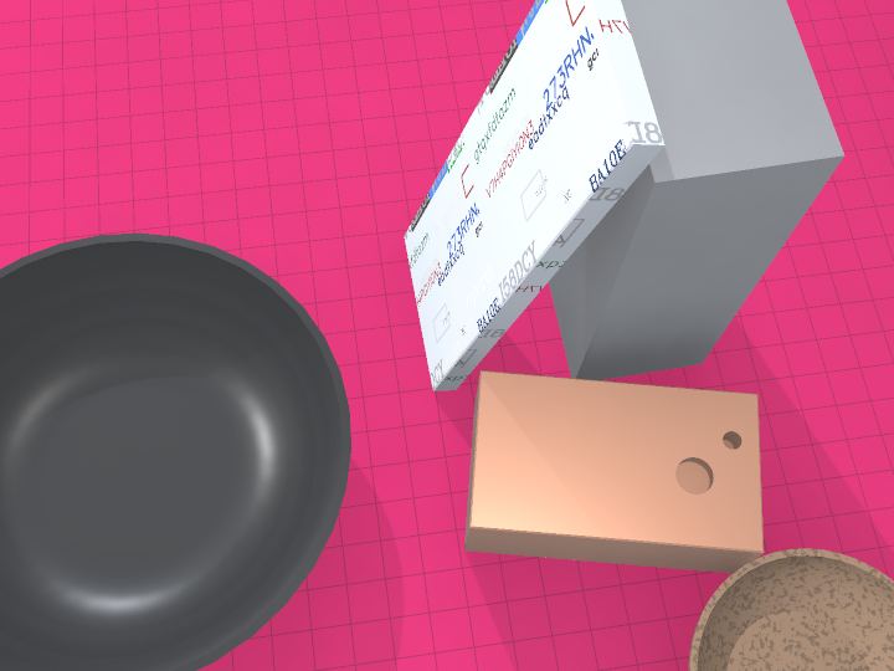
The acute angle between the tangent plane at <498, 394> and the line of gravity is 90°.
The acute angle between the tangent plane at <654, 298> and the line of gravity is 0°.
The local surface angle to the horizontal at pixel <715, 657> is 41°.
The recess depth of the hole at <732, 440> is 0.9 cm.
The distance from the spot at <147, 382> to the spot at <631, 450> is 16.8 cm.
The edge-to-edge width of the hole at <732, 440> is 0.6 cm.
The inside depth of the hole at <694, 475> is 0.5 cm.
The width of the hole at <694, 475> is 1.2 cm.
